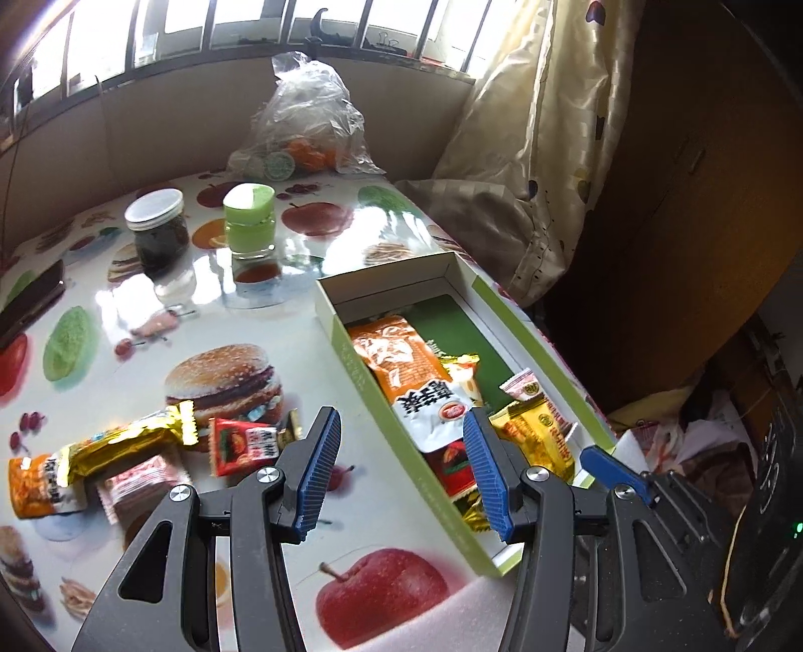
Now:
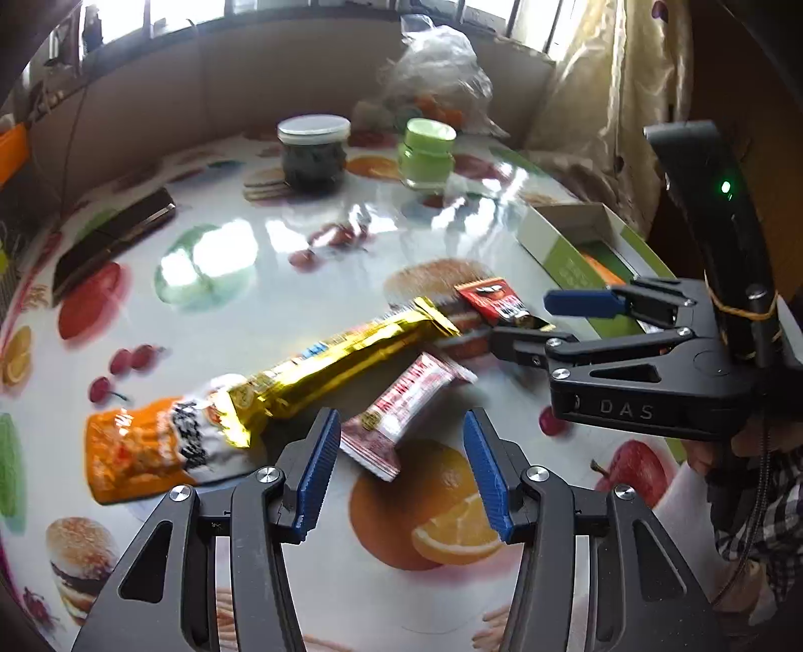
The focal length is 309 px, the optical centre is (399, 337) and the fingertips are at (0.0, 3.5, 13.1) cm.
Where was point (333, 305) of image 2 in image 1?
[132, 394]
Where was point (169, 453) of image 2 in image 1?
[43, 491]
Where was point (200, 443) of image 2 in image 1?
[56, 487]
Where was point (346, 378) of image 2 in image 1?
[118, 459]
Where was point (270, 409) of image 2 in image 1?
[78, 471]
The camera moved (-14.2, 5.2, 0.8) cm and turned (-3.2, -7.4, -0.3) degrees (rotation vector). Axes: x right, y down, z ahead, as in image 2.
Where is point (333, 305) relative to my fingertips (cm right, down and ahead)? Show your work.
In image 1: (132, 394)
Lens distortion: too large to triangulate
Depth by eye: about 18.7 cm
Right of the camera = (x - centre x) * depth / focal length = (333 - 399) * 18.7 / 309 = -4.0 cm
Down from the camera = (y - centre y) * depth / focal length = (305 - 337) * 18.7 / 309 = -1.9 cm
Offset = (right, down, depth) - fingertips = (-4.0, -1.9, 18.7) - (0.0, 3.5, 13.1) = (-4.0, -5.4, 5.6) cm
Between the fingers? no
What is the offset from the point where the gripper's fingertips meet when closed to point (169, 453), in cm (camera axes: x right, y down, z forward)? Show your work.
In image 1: (43, 491)
Lens distortion: too large to triangulate
Depth by eye: about 11.3 cm
Right of the camera: about -11.3 cm
Down from the camera: about 5.7 cm
Offset = (right, down, depth) - fingertips = (-11.3, 5.7, 11.3) - (0.0, 3.5, 13.1) = (-11.3, 2.2, -1.8) cm
Between the fingers? no
